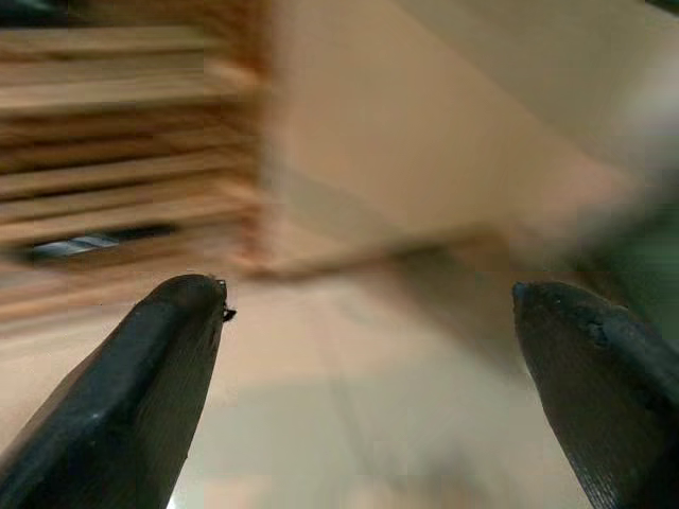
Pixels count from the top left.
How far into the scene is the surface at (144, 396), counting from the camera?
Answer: The camera is 61 millimeters from the surface at (144, 396).
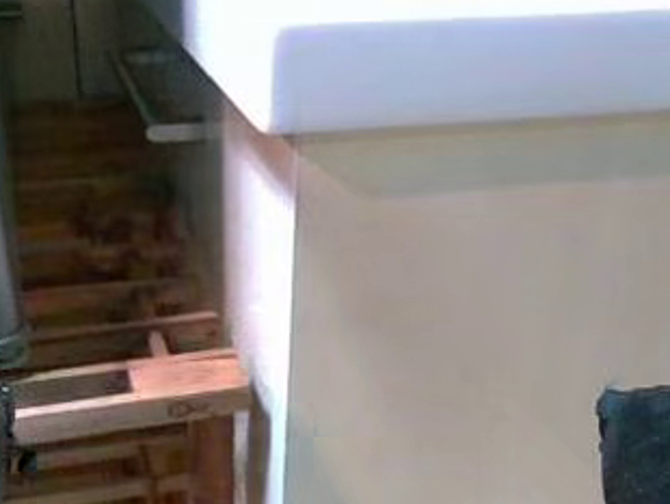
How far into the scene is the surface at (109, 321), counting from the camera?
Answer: The camera is 451 millimeters from the surface at (109, 321).
